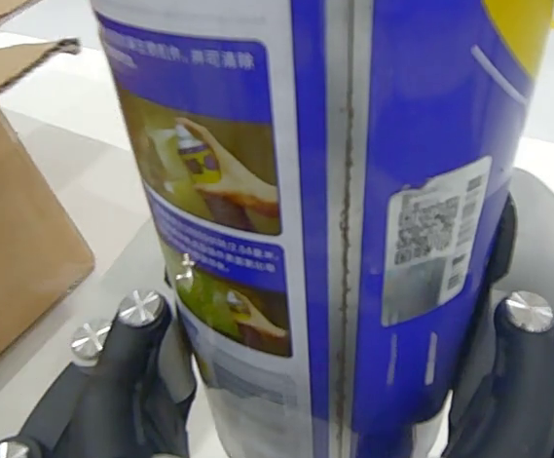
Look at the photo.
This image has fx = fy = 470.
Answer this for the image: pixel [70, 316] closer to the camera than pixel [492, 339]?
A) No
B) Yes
A)
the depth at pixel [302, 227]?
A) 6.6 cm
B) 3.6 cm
A)
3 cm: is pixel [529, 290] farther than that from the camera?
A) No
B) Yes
B)
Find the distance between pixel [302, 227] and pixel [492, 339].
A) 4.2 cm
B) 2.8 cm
A)
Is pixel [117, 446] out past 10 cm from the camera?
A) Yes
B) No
B)
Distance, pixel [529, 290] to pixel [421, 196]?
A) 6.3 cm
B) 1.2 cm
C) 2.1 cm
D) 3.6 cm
D)
